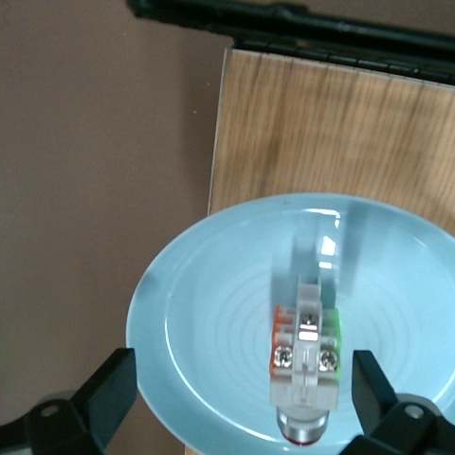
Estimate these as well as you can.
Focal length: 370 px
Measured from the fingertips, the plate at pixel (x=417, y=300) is 8.8 cm away.
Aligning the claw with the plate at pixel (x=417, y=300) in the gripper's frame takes 8.2 cm to the right and 2.8 cm up.
